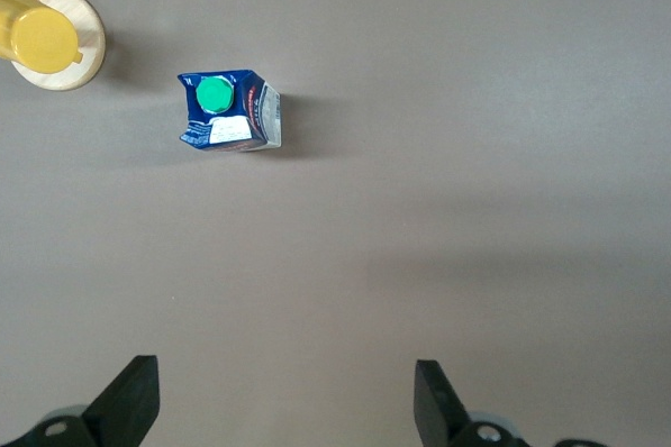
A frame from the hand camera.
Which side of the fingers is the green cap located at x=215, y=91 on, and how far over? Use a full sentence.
To line the gripper up with the green cap located at x=215, y=91, it needs to move 8 centimetres to the left.
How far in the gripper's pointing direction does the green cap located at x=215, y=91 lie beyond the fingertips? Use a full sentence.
Projected onto the approach axis, the distance from the fingertips to the green cap located at x=215, y=91 comes to 24 centimetres.
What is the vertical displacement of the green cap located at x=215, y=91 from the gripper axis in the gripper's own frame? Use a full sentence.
In the gripper frame, the vertical correction needed to align with the green cap located at x=215, y=91 is 16 centimetres up.
